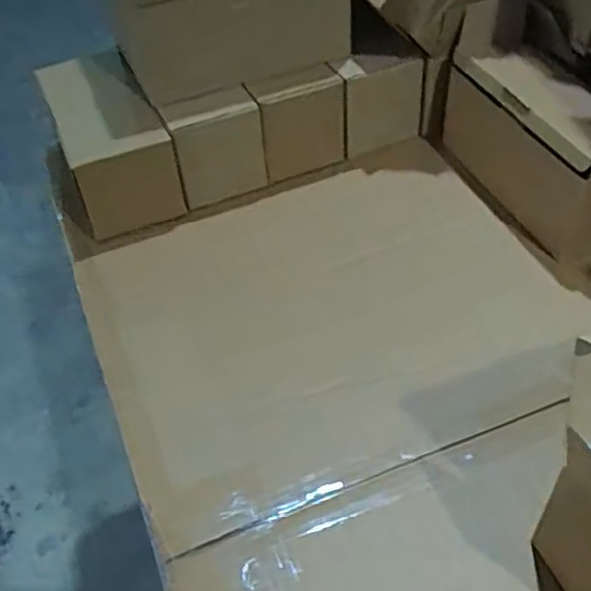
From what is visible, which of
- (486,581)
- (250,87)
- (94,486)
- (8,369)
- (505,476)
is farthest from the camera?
(8,369)

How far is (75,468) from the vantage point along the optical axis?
133.5cm

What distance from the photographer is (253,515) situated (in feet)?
1.596

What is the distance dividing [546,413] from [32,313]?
1.363 metres

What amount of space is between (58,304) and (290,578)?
4.260 ft

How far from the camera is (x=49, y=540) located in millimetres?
1241

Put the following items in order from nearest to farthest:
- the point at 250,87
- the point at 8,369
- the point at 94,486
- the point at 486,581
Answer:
1. the point at 486,581
2. the point at 250,87
3. the point at 94,486
4. the point at 8,369

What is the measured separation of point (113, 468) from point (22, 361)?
0.381 m

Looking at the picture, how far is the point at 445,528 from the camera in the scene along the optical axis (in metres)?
0.475

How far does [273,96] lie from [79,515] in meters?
0.901

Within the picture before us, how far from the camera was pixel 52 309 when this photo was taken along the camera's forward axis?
1.619m

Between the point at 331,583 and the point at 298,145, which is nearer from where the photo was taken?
the point at 331,583

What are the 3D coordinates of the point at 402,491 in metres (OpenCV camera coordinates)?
(0.076, 0.139, 0.498)

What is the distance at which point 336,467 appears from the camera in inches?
20.13

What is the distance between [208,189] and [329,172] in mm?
132

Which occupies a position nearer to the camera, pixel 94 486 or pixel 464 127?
pixel 464 127

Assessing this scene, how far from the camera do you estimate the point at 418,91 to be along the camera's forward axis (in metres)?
0.772

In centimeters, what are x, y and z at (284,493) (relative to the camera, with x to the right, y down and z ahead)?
(-0.8, 14.1, 49.8)

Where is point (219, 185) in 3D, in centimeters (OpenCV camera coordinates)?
(-7.7, -11.1, 71.2)

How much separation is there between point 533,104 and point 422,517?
0.392 m

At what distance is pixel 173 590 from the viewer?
1.485ft

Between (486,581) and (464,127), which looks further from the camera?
(464,127)

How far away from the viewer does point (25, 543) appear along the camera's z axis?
1.244 metres
